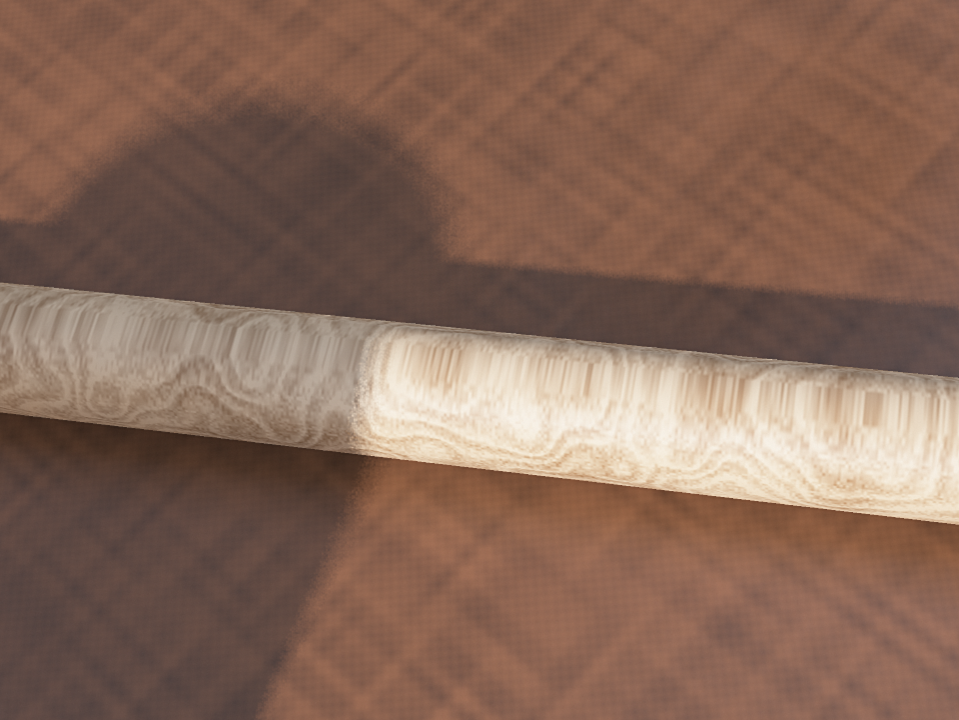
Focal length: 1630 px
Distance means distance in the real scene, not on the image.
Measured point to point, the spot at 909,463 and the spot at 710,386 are 35 mm apart.
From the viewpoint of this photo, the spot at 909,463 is 269 mm away.
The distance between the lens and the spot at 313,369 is 290 mm.
